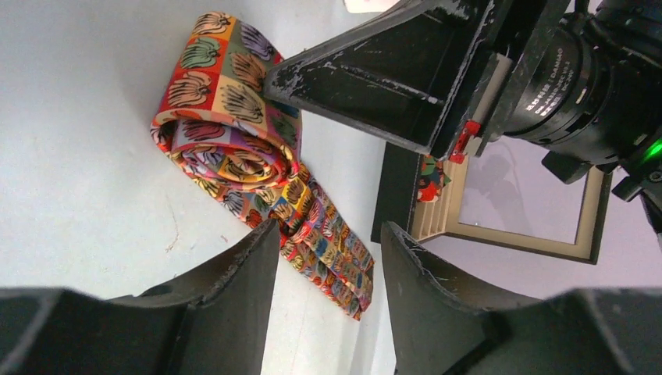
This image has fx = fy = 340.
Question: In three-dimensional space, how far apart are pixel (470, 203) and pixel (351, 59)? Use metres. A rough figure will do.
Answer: about 0.58 m

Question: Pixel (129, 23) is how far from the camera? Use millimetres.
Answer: about 133 mm

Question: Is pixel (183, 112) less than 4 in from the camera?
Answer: nope

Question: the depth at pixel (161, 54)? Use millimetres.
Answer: about 147 mm

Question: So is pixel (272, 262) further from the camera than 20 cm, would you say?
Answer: nope

